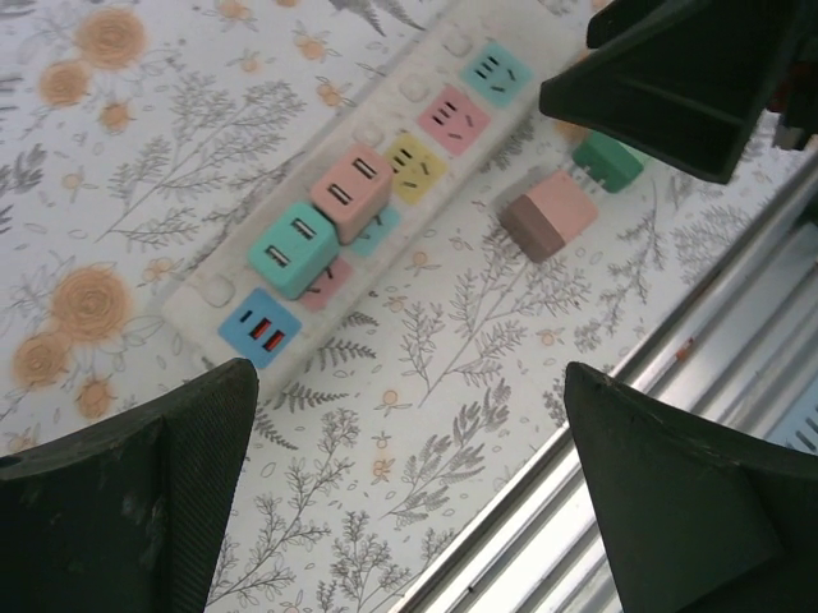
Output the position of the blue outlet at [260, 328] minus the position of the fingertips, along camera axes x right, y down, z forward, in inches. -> (-3.2, -0.3, 5.0)
